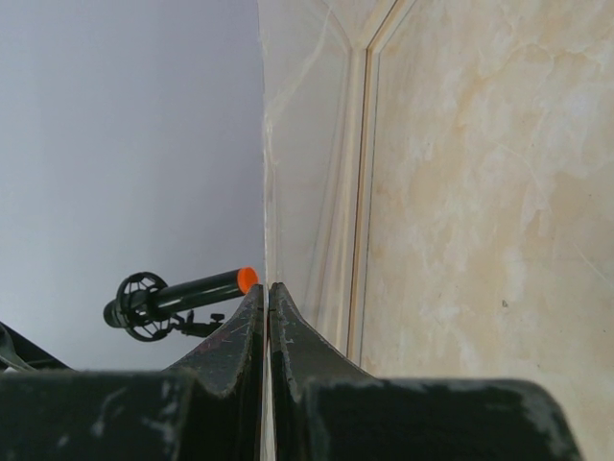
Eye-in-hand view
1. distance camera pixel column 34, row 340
0.744 m
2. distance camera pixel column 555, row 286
0.168 m
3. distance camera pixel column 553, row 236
0.172 m
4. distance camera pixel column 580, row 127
0.163 m
